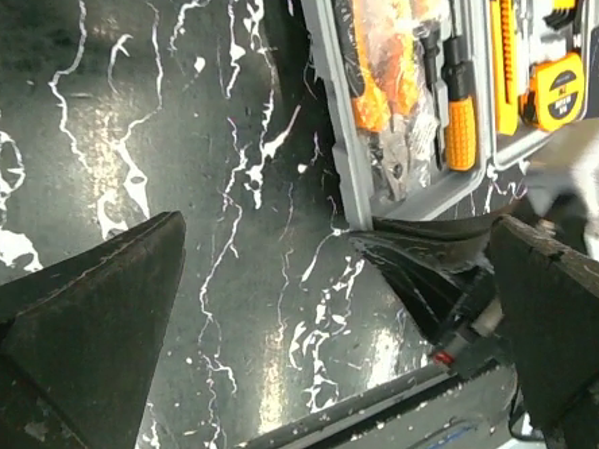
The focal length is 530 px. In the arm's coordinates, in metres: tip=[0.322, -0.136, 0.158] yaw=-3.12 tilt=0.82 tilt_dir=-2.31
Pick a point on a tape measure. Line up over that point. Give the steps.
Tape measure: pixel (552, 101)
Spot straight below the gripper: (162, 122)
Error right in the image ≈ 0.294 m
Error up in the image ≈ -0.016 m (as if seen from straight overhead; perspective puts the point's pixel above the landing spot)
Image right, in the arm's axes = (cos(yaw), sin(yaw)) = (cos(-3.12), sin(-3.12)) = (-1.000, -0.022)
Image up, in the arm's axes = (-sin(yaw), cos(yaw)) = (0.022, -1.000)
Move = error right × image right + error up × image up = 0.294 × (-1.000, -0.022) + (-0.016) × (0.022, -1.000) = (-0.294, 0.010) m
Goal = tip + move = (0.322, -0.136) + (-0.294, 0.010) = (0.028, -0.126) m
Length of the move = √((-0.294)² + 0.010²) = 0.294 m
Lined up before moving (within 0.02 m)? 0.294 ≥ 0.02, so no
